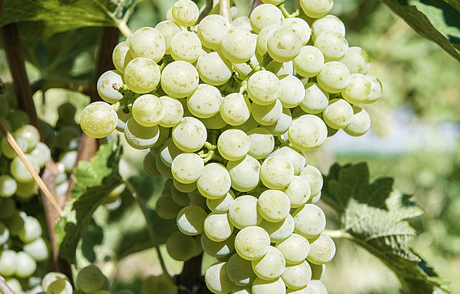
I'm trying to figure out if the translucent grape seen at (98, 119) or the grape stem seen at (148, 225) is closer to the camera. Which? The translucent grape is nearer.
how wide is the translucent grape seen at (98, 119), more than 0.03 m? Nope
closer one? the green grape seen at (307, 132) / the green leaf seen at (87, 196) The closer one is the green grape.
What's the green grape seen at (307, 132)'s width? About 0.015 m across.
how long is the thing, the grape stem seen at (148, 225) It's 0.056 m long.
